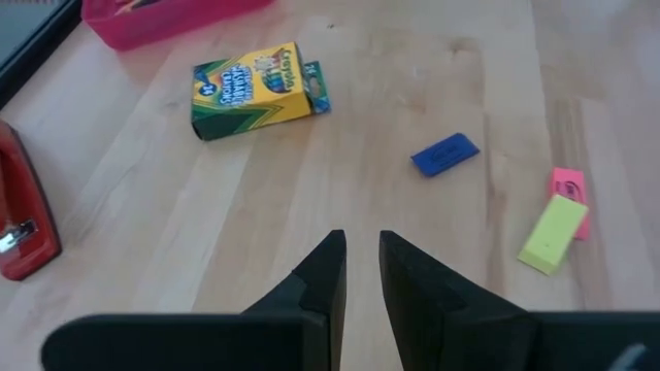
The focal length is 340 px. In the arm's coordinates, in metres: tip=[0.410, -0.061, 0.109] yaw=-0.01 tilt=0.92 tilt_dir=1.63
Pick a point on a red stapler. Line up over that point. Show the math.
Red stapler: pixel (31, 246)
Spot straight below the gripper: (367, 318)
Offset right in the image ≈ -0.247 m
Offset up in the image ≈ 0.054 m
Image right, in the arm's axes = (cos(yaw), sin(yaw)) = (cos(-0.01), sin(-0.01)) = (1.000, -0.010)
Image up, in the arm's axes = (-sin(yaw), cos(yaw)) = (0.010, 1.000)
Move = offset right × image right + offset up × image up = -0.247 × (1.000, -0.010) + 0.054 × (0.010, 1.000) = (-0.246, 0.056) m
New position = tip + move = (0.410, -0.061) + (-0.246, 0.056) = (0.164, -0.005) m
Distance to move = √((-0.246)² + 0.056²) = 0.252 m
Lined up before the move (within 0.02 m)? 0.252 ≥ 0.02, so no
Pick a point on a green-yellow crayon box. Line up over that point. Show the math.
Green-yellow crayon box: pixel (260, 89)
Spot straight below the gripper: (367, 318)
Offset right in the image ≈ -0.080 m
Offset up in the image ≈ 0.179 m
Image right, in the arm's axes = (cos(yaw), sin(yaw)) = (cos(-0.01), sin(-0.01)) = (1.000, -0.010)
Image up, in the arm's axes = (-sin(yaw), cos(yaw)) = (0.010, 1.000)
Move = offset right × image right + offset up × image up = -0.080 × (1.000, -0.010) + 0.179 × (0.010, 1.000) = (-0.078, 0.180) m
New position = tip + move = (0.410, -0.061) + (-0.078, 0.180) = (0.332, 0.119) m
Distance to move = √((-0.078)² + 0.180²) = 0.196 m
Lined up before the move (within 0.02 m)? 0.196 ≥ 0.02, so no
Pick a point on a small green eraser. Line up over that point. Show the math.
Small green eraser: pixel (541, 254)
Spot straight below the gripper: (367, 318)
Offset right in the image ≈ 0.108 m
Offset up in the image ≈ 0.032 m
Image right, in the arm's axes = (cos(yaw), sin(yaw)) = (cos(-0.01), sin(-0.01)) = (1.000, -0.010)
Image up, in the arm's axes = (-sin(yaw), cos(yaw)) = (0.010, 1.000)
Move = offset right × image right + offset up × image up = 0.108 × (1.000, -0.010) + 0.032 × (0.010, 1.000) = (0.108, 0.031) m
New position = tip + move = (0.410, -0.061) + (0.108, 0.031) = (0.518, -0.030) m
Distance to move = √(0.108² + 0.031²) = 0.112 m
Lined up before the move (within 0.02 m)? 0.112 ≥ 0.02, so no
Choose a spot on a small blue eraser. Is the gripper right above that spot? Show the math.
Small blue eraser: pixel (455, 149)
Spot straight below the gripper: (367, 318)
Offset right in the image ≈ 0.073 m
Offset up in the image ≈ 0.117 m
Image right, in the arm's axes = (cos(yaw), sin(yaw)) = (cos(-0.01), sin(-0.01)) = (1.000, -0.010)
Image up, in the arm's axes = (-sin(yaw), cos(yaw)) = (0.010, 1.000)
Move = offset right × image right + offset up × image up = 0.073 × (1.000, -0.010) + 0.117 × (0.010, 1.000) = (0.074, 0.116) m
New position = tip + move = (0.410, -0.061) + (0.074, 0.116) = (0.484, 0.055) m
Distance to move = √(0.074² + 0.116²) = 0.138 m
Lined up (within 0.02 m)? 0.138 ≥ 0.02, so no
